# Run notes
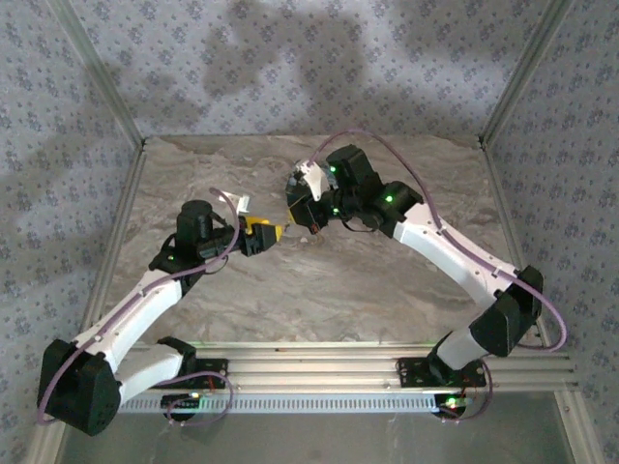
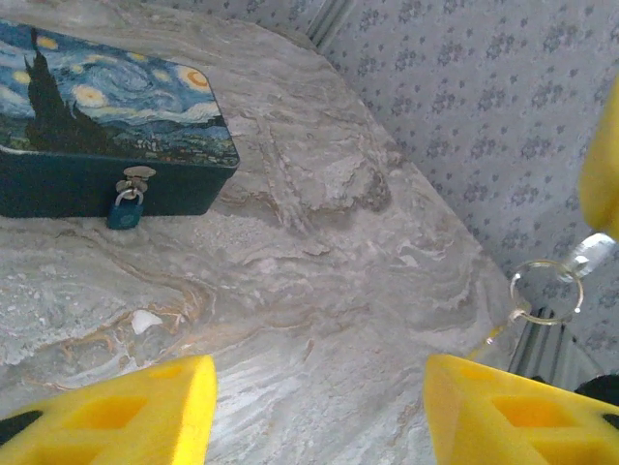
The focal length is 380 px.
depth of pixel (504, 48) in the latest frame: 23.6 inches
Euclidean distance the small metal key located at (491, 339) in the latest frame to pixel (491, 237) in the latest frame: 8.8 inches
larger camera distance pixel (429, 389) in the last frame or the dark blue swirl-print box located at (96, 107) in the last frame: the dark blue swirl-print box located at (96, 107) in the last frame
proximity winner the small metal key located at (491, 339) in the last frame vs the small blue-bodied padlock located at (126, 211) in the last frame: the small blue-bodied padlock
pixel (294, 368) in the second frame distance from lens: 13.3 inches
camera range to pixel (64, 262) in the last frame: 11.0 inches
